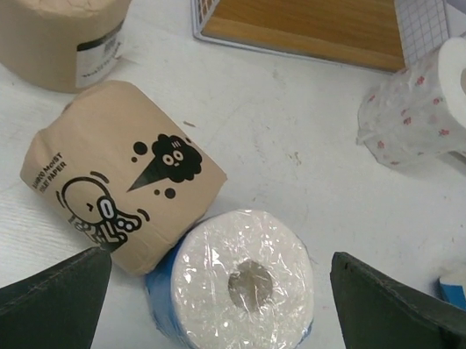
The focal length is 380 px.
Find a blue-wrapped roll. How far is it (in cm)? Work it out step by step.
Pixel: (239, 285)
Opposite edges: (186, 347), (295, 235)
Size in the image = sqrt((295 - 186)**2 + (347 - 235)**2) = 156 px
Actual size ~ 11.1 cm
Depth = focal length * actual size / size in the image = 380 * 11.1 / 156 = 27.0 cm
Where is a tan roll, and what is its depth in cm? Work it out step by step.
Pixel: (120, 180)
Opposite edges: (59, 115), (185, 232)
Size in the image = sqrt((185 - 59)**2 + (232 - 115)**2) = 172 px
Actual size ~ 11.2 cm
Depth = focal length * actual size / size in the image = 380 * 11.2 / 172 = 24.7 cm
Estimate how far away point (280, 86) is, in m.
0.437
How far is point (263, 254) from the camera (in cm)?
27.3
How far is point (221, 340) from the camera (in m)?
0.249
